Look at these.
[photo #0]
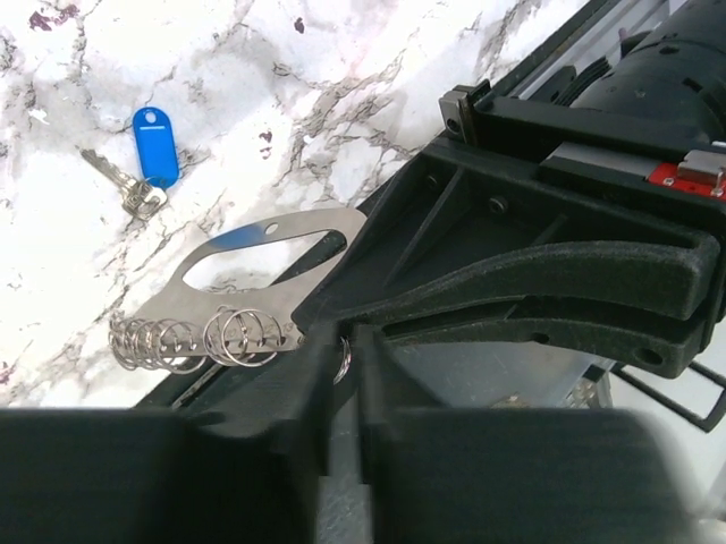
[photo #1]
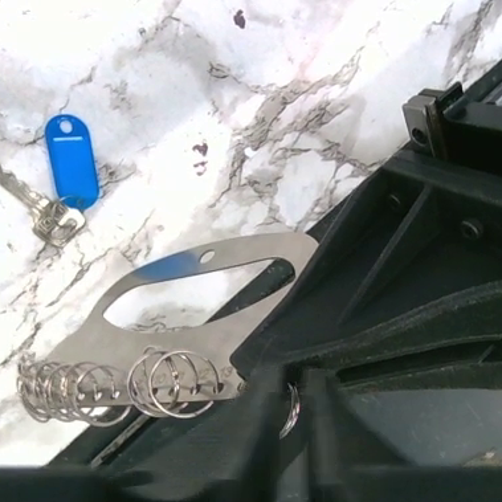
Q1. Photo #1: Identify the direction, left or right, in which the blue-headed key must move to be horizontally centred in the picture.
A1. right

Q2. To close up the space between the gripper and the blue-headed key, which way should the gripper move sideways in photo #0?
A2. left

